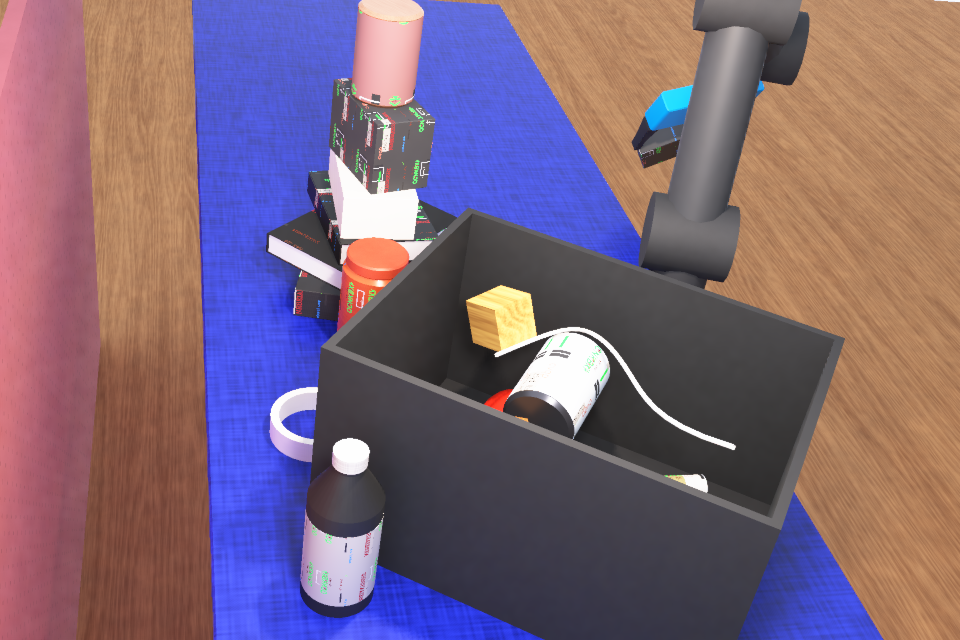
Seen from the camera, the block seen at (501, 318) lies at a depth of 1.13 meters.
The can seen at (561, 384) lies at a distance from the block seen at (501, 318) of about 0.09 meters.
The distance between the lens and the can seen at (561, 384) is 1.11 meters.
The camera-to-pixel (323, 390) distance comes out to 1.01 meters.
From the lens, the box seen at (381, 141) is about 1.32 meters away.
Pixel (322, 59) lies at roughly 2.04 meters from the camera.
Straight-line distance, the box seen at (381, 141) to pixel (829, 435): 1.82 meters.
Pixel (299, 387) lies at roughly 1.28 meters from the camera.
